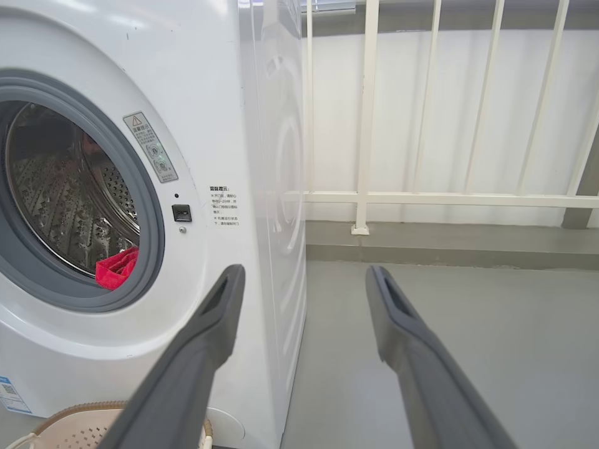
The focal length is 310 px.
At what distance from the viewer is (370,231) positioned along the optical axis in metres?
1.37

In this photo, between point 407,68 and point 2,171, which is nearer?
point 2,171

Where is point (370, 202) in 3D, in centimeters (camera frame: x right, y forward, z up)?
(30.3, 132.1, 9.0)

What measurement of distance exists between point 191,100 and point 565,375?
0.95m

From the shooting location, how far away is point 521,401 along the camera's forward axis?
62.4cm

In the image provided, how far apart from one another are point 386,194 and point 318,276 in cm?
46.2

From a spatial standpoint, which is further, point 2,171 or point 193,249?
point 2,171

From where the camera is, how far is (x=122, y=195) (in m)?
0.82

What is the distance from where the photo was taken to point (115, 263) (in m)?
0.49

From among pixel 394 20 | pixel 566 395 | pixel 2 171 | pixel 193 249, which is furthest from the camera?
pixel 394 20

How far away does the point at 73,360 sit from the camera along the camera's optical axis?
0.49 meters

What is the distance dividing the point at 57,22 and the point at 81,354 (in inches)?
18.62

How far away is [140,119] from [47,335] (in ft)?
1.40

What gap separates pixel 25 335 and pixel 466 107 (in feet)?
4.78

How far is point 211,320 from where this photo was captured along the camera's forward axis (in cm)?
7.9

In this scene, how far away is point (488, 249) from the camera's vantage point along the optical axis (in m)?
1.16

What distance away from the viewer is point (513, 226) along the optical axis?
1.36m

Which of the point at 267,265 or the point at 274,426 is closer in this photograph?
the point at 267,265

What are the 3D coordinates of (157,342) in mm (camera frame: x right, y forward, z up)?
(-221, 457, -182)

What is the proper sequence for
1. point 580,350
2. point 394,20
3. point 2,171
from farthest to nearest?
point 394,20
point 580,350
point 2,171

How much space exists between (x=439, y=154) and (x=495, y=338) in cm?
75.2

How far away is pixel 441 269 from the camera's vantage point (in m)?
1.18

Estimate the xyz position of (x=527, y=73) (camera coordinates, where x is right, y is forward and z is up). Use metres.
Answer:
(0.818, 1.123, 0.544)
